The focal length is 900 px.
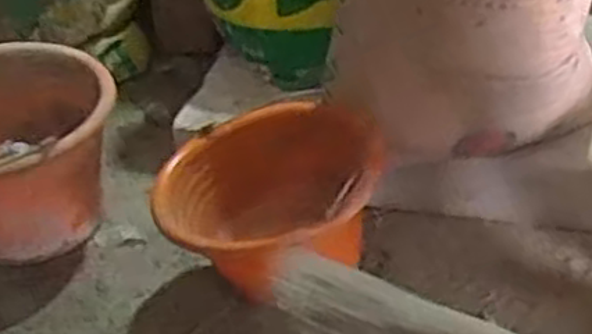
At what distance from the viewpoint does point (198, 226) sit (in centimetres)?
112.9

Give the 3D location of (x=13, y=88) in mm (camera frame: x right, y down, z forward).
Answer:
(-366, -101, 1214)

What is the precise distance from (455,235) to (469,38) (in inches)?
12.06

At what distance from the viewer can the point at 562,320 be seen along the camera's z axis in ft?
3.389

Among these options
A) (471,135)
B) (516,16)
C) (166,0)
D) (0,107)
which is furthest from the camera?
(166,0)

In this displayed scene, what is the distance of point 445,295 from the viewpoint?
1077mm

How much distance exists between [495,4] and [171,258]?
0.522m

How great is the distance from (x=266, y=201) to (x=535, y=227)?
0.354 meters

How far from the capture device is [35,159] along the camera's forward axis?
106.3cm

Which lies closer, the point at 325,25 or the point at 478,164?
the point at 478,164

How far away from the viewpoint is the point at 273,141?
1117 mm

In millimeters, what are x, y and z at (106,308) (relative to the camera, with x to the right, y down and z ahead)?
(-228, 171, 1096)

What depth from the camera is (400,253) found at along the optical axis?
3.696ft

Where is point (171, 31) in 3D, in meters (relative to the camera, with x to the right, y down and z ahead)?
(-0.208, -0.228, 1.559)

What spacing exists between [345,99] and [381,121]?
0.053 metres

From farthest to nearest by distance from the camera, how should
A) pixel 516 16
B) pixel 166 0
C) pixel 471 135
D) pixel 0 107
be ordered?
pixel 166 0 → pixel 0 107 → pixel 471 135 → pixel 516 16

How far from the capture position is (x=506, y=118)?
1042 millimetres

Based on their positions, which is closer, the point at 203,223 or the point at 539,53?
the point at 539,53

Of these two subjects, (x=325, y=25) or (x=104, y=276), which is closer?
(x=104, y=276)

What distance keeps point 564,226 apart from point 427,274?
20.1cm

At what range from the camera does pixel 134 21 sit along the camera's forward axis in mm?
1503

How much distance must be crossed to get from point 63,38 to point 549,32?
2.706ft

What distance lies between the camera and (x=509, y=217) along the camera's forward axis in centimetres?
115.8
